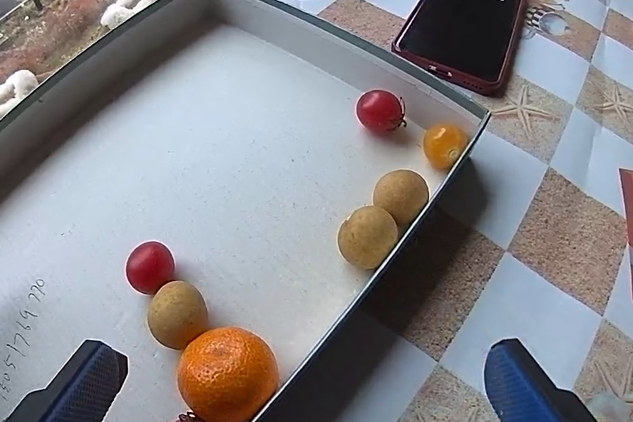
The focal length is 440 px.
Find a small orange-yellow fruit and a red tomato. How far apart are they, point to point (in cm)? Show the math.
Small orange-yellow fruit: pixel (443, 145), depth ≈ 20.9 cm
Red tomato: pixel (149, 266), depth ≈ 17.7 cm
Offset in the image plane ≈ 14.7 cm
Depth offset = 20.9 - 17.7 = 3.2 cm
Total distance = √(offset in the image plane² + depth offset²) = √(14.7² + 3.2²) = 15.0 cm
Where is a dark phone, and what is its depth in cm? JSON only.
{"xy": [461, 26], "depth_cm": 27.5}
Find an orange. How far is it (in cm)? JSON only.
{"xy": [227, 375], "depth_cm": 14.2}
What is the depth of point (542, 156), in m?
0.225
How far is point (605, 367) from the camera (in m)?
0.164
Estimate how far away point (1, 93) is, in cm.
67.1
